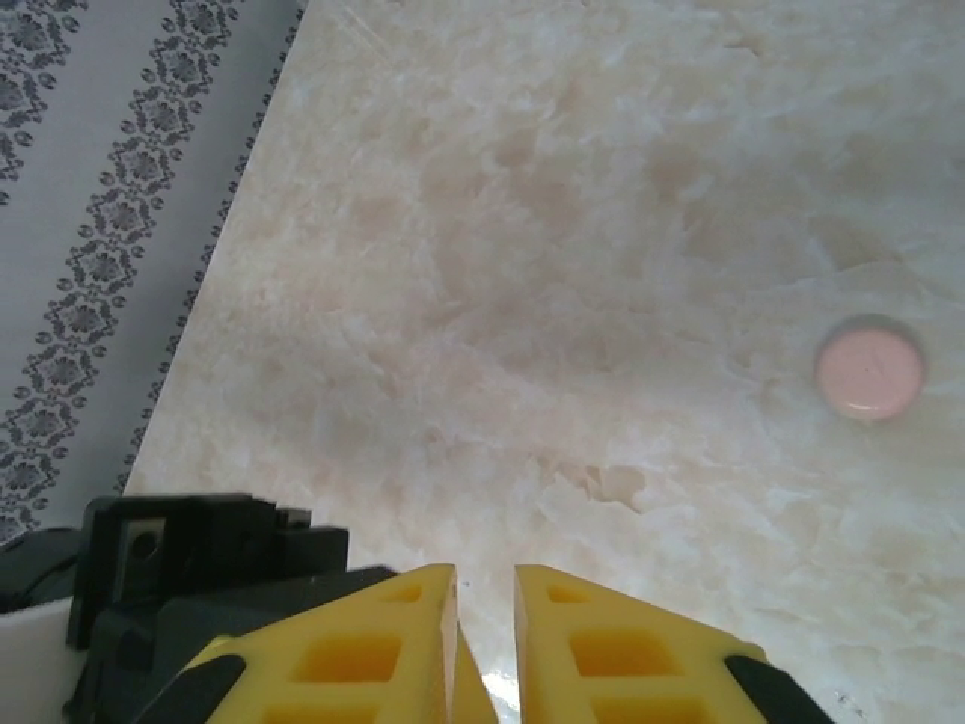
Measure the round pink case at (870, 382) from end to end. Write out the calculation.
True size ≈ 5.0 cm
Edges: (870, 328), (870, 421)
Size in pixels = 421 − 328 = 93 px
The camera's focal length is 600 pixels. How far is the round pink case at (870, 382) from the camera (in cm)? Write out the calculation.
Distance from the camera = focal length × true size / size in pixels = 600 × 5.0 / 93 = 32.3 cm
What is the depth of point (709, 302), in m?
0.376
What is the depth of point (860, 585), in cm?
30.4
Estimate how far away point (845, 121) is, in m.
0.359
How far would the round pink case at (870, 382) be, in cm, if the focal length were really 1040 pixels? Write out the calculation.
Distance from the camera = focal length × true size / size in pixels = 1040 × 5.0 / 93 = 55.9 cm
